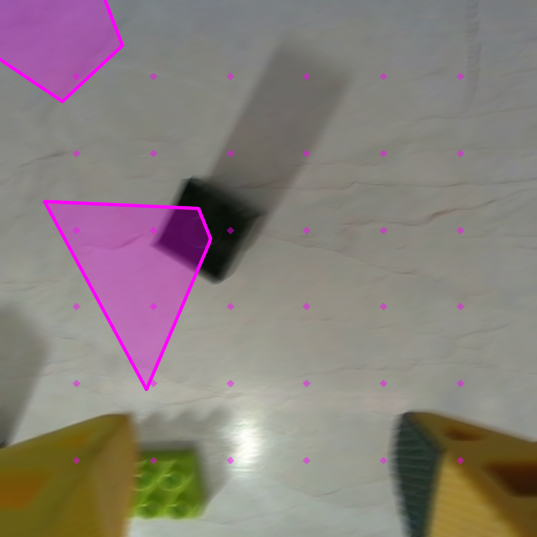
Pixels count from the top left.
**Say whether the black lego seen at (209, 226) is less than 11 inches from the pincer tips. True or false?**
True.

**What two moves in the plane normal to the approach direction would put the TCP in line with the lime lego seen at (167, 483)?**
Left by 1.8 inches / down by 5.0 inches.

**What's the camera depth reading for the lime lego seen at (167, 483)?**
9.1 inches.

